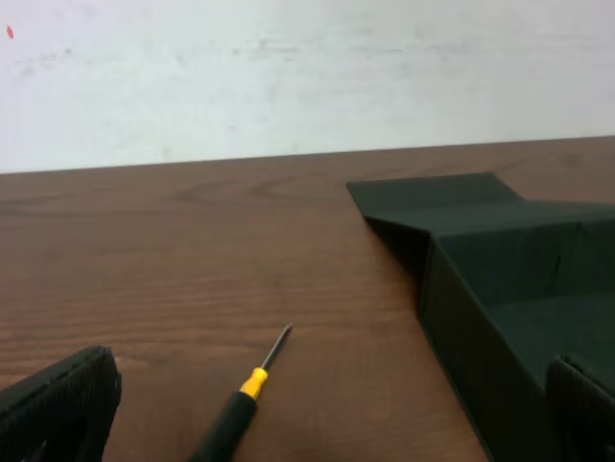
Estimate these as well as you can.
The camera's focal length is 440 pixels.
In the photo, the yellow-collared screwdriver is found to the left of the gripper.
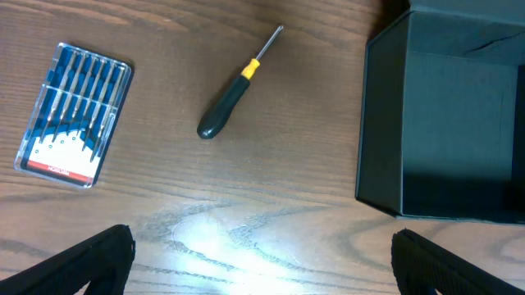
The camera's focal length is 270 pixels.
In the photo, the yellow-collared screwdriver at (x=214, y=120) is found to the left of the gripper.
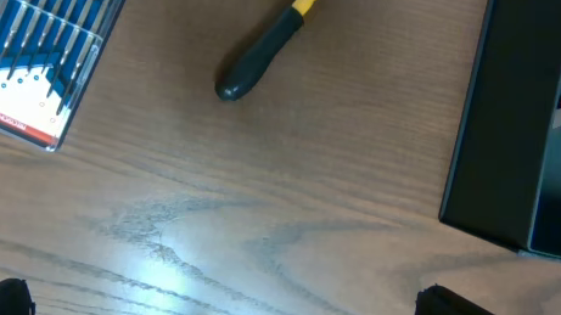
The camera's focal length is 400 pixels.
In the photo, the yellow-collared screwdriver is found to the right of the gripper.
